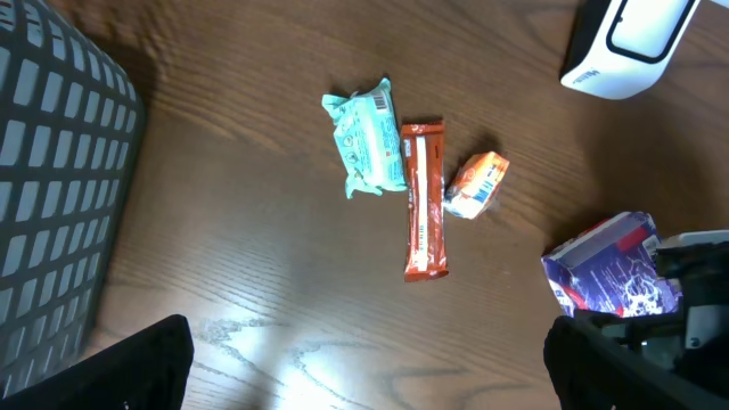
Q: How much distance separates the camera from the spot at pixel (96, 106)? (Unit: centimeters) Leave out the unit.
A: 28.3
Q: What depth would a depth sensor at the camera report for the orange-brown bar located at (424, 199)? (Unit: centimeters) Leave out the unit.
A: 41.5
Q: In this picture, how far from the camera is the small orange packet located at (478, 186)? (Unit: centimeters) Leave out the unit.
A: 39.0
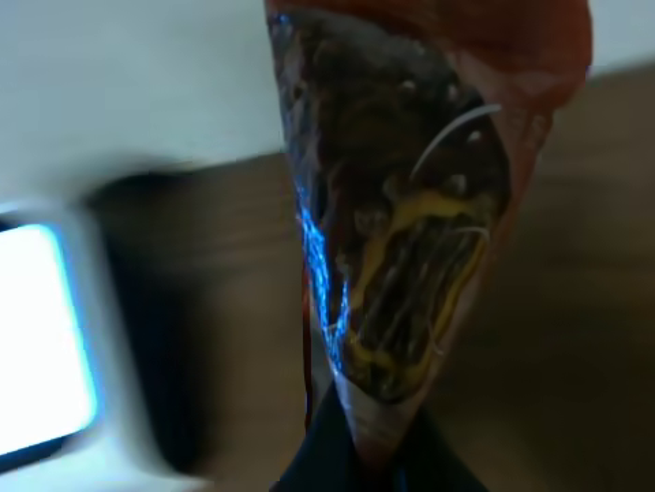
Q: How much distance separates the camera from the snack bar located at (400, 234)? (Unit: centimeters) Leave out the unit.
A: 6.9
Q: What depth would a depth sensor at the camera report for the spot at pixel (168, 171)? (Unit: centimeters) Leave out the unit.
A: 26.2
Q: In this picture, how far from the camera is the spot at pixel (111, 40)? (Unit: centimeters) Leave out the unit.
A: 17.1
